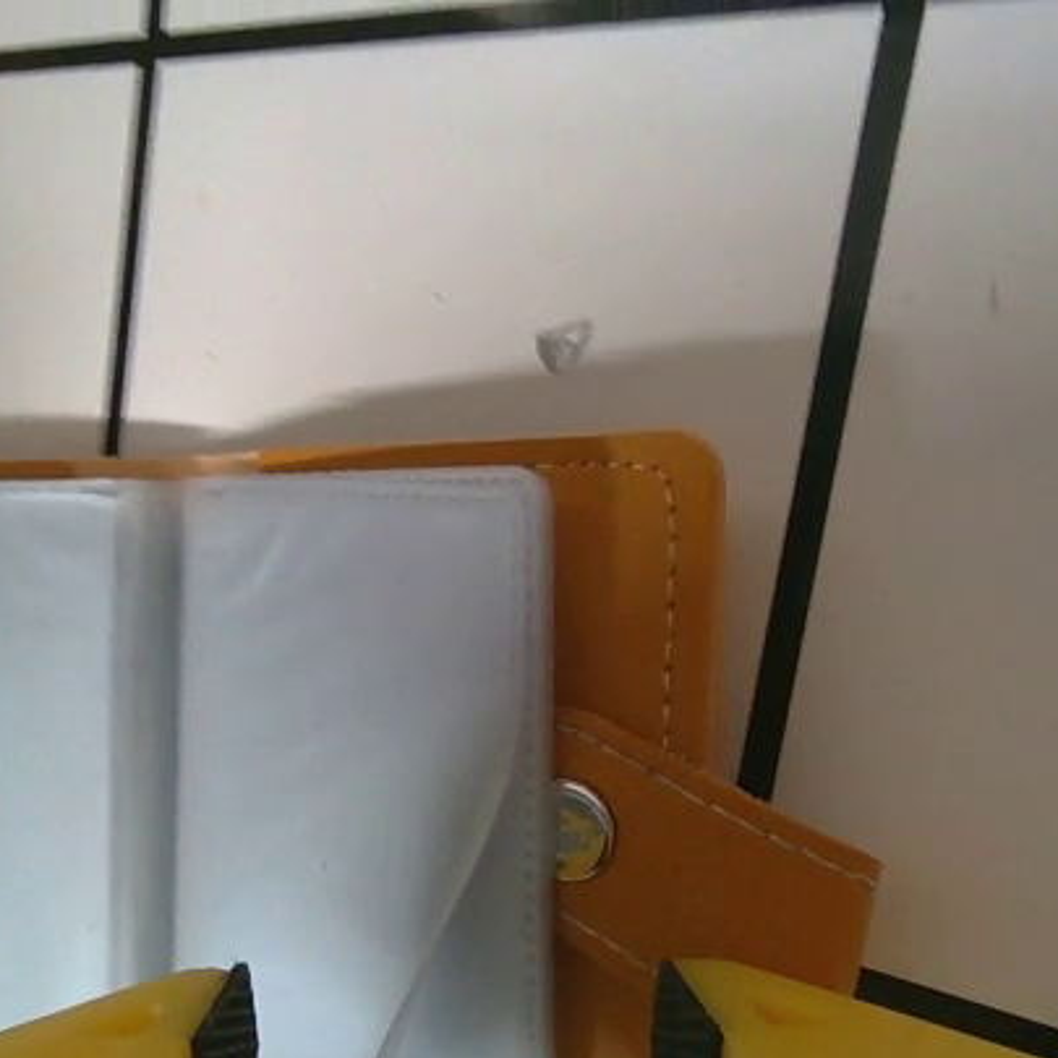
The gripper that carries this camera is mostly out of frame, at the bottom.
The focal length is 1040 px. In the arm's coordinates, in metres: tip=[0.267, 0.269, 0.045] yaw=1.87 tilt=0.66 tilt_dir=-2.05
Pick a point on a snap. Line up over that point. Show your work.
Snap: at (586, 832)
Where the gripper would land: (496, 987)
Offset right in the picture: about 0.009 m
Offset up in the picture: about 0.016 m
Picture right, in the arm's axes = (cos(yaw), sin(yaw)) = (cos(1.87), sin(1.87)) = (-0.295, 0.956)
Picture up, in the arm's axes = (-sin(yaw), cos(yaw)) = (-0.956, -0.295)
Move = offset right * picture right + offset up * picture up = 0.009 * (-0.295, 0.956) + 0.016 * (-0.956, -0.295) = (-0.018, 0.004) m
Goal = tip + move = (0.267, 0.269) + (-0.018, 0.004) = (0.249, 0.273) m
Length of the move = sqrt((-0.018)^2 + 0.004^2) = 0.018 m
Lined up before moving (within 0.02 m)? 0.018 < 0.02, so yes
